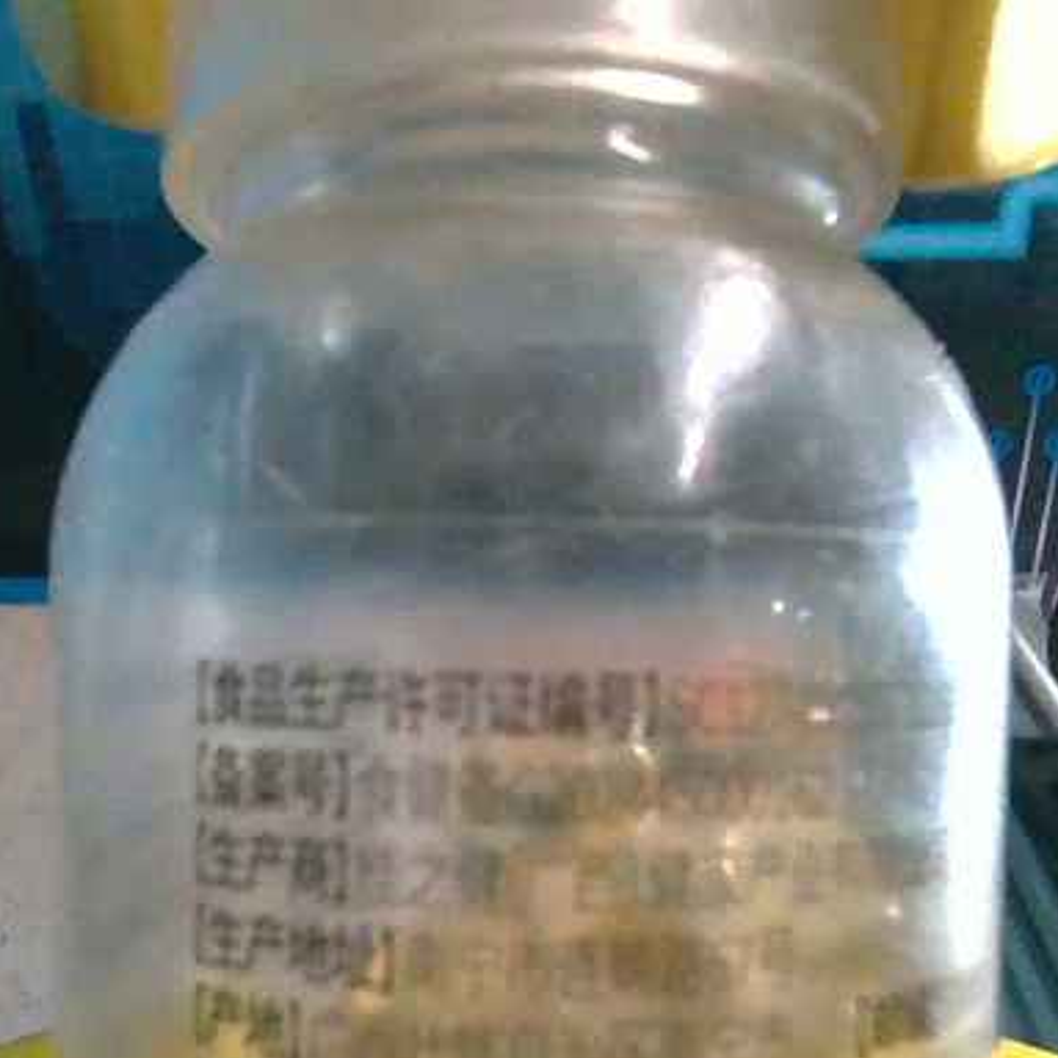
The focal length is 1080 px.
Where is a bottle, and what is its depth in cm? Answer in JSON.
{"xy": [534, 551], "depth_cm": 5.0}
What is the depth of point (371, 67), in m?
0.055
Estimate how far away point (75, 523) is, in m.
0.060
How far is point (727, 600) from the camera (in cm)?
5.1
